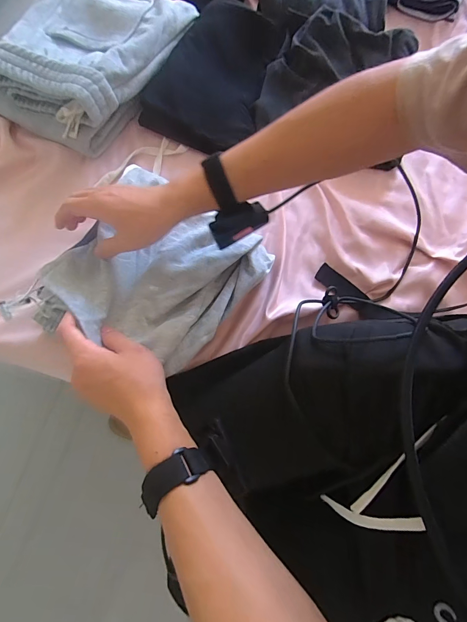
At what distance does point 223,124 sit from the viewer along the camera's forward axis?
0.511 metres

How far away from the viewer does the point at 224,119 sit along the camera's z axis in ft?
1.693

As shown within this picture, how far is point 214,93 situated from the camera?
0.536m

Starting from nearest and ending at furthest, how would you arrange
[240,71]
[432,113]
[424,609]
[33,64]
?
[432,113], [424,609], [33,64], [240,71]

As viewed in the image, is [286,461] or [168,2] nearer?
[286,461]

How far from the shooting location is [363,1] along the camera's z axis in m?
0.587

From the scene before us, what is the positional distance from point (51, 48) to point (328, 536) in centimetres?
81.2

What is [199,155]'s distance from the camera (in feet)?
1.761

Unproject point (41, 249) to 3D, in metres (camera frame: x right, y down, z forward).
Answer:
(-0.298, -0.098, 0.490)

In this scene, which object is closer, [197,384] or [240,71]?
[197,384]

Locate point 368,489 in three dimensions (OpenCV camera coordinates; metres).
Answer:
(0.142, 0.187, 0.358)

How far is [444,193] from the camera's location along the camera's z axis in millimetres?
550

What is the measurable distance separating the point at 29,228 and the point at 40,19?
1.241 feet

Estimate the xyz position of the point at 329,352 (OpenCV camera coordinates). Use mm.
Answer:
(110, 45, 376)

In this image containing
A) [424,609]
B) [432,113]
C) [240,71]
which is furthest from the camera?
[240,71]

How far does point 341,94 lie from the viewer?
0.917 ft

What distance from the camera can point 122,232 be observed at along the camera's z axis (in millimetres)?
350

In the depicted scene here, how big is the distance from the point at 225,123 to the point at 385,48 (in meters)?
0.331

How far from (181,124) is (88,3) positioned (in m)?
0.301

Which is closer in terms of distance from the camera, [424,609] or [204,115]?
[424,609]

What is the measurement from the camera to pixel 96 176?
51.2 cm

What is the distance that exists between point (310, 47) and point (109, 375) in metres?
0.628

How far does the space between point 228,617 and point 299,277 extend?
0.396 meters
